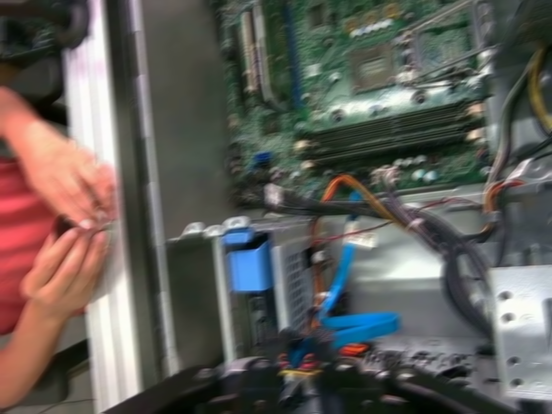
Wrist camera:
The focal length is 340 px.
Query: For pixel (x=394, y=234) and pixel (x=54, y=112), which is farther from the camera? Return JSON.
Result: {"result": "pixel (x=54, y=112)"}
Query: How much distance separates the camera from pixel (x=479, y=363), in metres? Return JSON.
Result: {"result_m": 0.271}
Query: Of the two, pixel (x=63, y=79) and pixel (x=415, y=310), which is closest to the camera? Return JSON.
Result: {"result": "pixel (x=415, y=310)"}
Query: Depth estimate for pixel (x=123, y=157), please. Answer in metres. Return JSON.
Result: {"result_m": 0.240}
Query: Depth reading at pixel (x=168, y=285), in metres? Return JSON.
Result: {"result_m": 0.241}
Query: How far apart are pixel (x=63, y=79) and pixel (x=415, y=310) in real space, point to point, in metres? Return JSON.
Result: {"result_m": 0.708}
